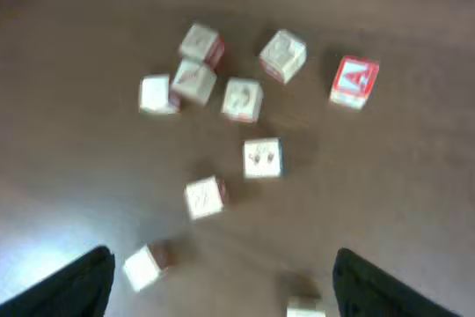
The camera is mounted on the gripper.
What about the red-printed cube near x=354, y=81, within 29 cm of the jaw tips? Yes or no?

Yes

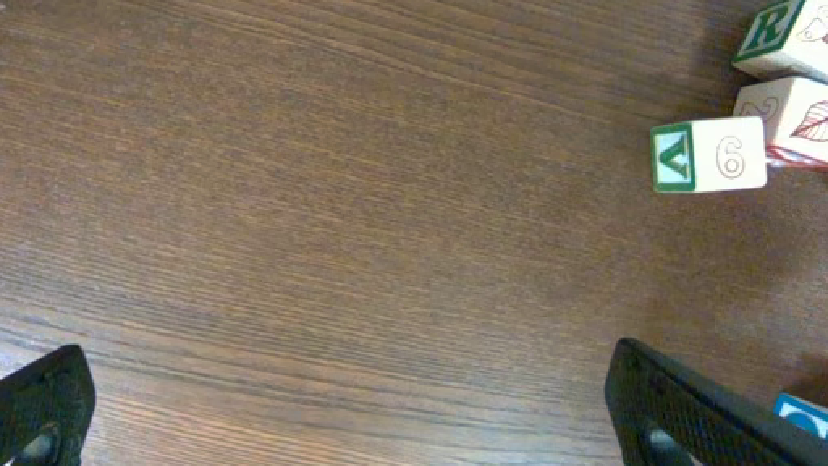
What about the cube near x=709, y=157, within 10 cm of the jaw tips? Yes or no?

No

